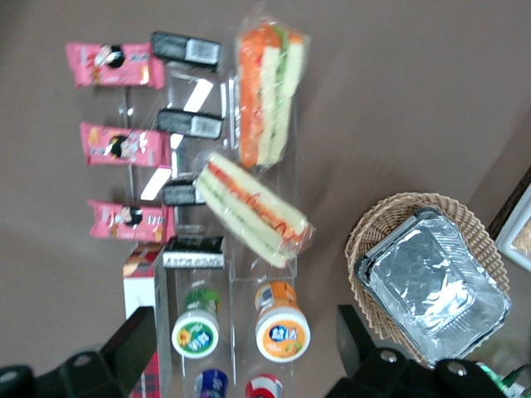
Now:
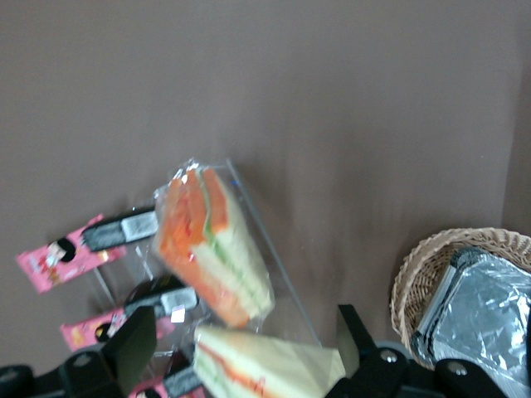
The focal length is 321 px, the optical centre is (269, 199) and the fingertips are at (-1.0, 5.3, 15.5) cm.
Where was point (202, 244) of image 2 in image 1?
[276, 49]
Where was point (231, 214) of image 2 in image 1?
[305, 38]
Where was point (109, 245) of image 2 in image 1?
[168, 56]
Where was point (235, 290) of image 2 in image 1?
[266, 119]
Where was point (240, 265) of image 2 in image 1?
[286, 91]
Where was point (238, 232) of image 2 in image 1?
[303, 56]
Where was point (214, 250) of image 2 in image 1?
[280, 60]
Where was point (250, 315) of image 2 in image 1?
[259, 158]
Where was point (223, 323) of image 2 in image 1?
[235, 156]
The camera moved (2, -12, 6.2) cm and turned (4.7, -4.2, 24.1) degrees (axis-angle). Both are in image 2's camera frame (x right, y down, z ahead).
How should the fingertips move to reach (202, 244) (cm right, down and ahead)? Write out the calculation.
In image 1: (276, 49)
Lens distortion: small
With the camera's turn undone = (276, 49) rotated by (-4.7, 4.2, -24.1) degrees = (244, 85)
Shift in y = 85 - 244 = -159 px
Pixels from centre = 85 - 199 = -114 px
Depth = (focal length · move down - pixels from centre · move ahead) / shift = (321 · (-12) - (-114) · 6.2) / (-159) = (-3852 - (-706.8)) / (-159) = -3145.2 / (-159) = 19.8 cm
Right of the camera = (x - centre x) · depth / focal length = (202 - 269) · 19.8 / 321 = -4.1 cm
Down from the camera = (y - centre y) · depth / focal length = (244 - 199) · 19.8 / 321 = 2.8 cm
From the fingertips = (right, down, depth) - fingertips = (-4.1, 2.8, 19.8) - (-1.0, 5.3, 15.5) = (-3.1, -2.5, 4.3) cm
Would closing now pinch that exact spot? no
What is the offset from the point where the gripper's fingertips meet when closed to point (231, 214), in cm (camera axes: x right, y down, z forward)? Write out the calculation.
In image 1: (305, 38)
Lens distortion: small
With the camera's turn undone = (305, 38) rotated by (-4.7, 4.2, -24.1) degrees = (265, 63)
Shift in y = 63 - 214 = -151 px
Pixels from centre = 63 - 199 = -136 px
Depth = (focal length · move down - pixels from centre · move ahead) / shift = (321 · (-12) - (-136) · 6.2) / (-151) = (-3852 - (-843.2)) / (-151) = -3008.8 / (-151) = 19.9 cm
Right of the camera = (x - centre x) · depth / focal length = (231 - 269) · 19.9 / 321 = -2.4 cm
Down from the camera = (y - centre y) · depth / focal length = (214 - 199) · 19.9 / 321 = 0.9 cm
From the fingertips = (right, down, depth) - fingertips = (-2.4, 0.9, 19.9) - (-1.0, 5.3, 15.5) = (-1.4, -4.4, 4.4) cm
Would closing now pinch that exact spot? no
